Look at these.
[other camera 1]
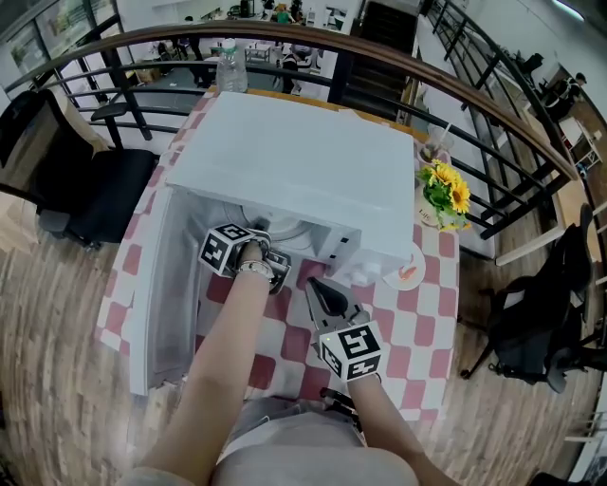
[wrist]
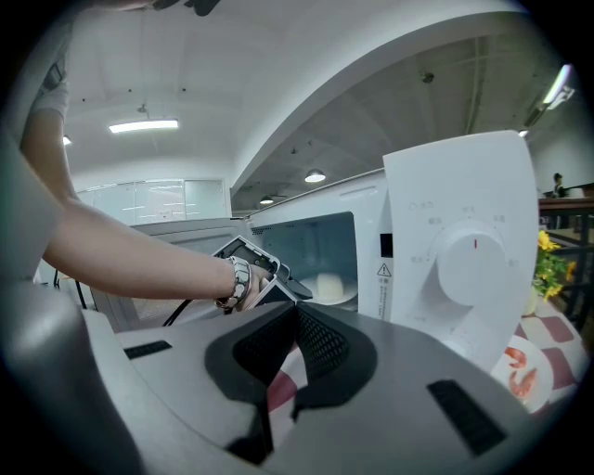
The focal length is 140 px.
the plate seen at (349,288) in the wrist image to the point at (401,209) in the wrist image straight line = 25.7 centimetres
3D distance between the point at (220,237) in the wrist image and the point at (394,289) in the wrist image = 33.0 centimetres
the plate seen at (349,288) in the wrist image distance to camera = 29.1 centimetres
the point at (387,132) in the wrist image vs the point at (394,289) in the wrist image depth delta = 251.1 centimetres
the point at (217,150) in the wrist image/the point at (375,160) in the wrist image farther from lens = the point at (375,160) in the wrist image
